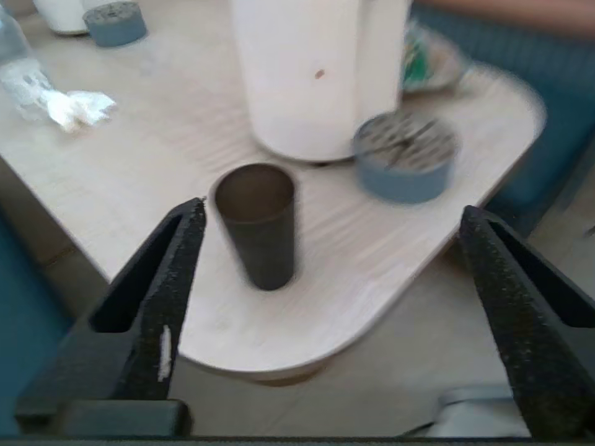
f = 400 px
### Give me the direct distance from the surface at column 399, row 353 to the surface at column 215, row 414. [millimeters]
513 millimeters

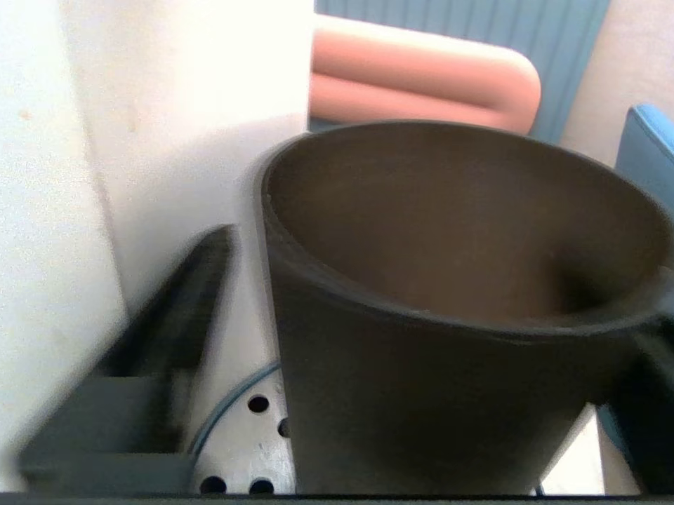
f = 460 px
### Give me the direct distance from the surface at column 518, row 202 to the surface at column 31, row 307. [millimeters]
107 millimeters

